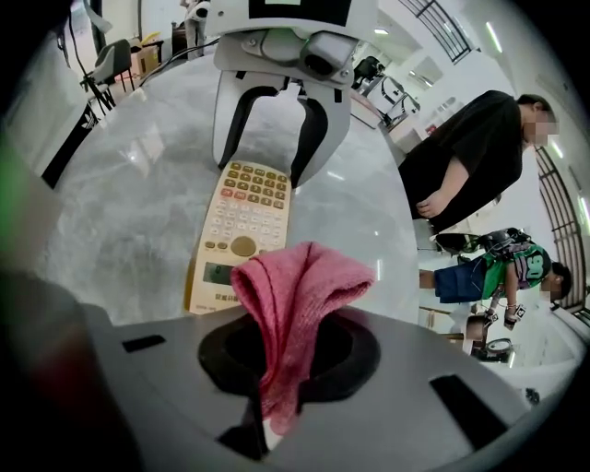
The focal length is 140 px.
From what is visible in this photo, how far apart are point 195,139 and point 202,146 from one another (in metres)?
0.016

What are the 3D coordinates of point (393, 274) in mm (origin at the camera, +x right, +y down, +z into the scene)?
(166, 72, 199)

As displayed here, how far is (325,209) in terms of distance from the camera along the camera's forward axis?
7.00 inches

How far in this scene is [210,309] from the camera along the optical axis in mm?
88

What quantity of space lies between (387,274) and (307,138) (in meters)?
0.224

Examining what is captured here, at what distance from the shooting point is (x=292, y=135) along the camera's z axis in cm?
20.2

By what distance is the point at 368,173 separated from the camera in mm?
251

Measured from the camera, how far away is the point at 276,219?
0.129m

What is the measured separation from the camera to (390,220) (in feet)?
0.770

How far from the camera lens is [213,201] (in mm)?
112

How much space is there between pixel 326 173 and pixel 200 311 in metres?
0.223

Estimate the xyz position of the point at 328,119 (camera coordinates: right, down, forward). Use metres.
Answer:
(0.030, -0.096, 0.099)

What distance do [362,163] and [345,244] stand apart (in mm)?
193

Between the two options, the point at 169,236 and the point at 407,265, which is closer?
the point at 169,236

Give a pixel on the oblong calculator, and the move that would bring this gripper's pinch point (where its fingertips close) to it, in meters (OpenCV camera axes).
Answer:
(239, 230), offset (-0.040, -0.053, 0.007)

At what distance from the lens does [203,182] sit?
0.127 m

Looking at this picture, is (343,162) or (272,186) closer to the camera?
(272,186)
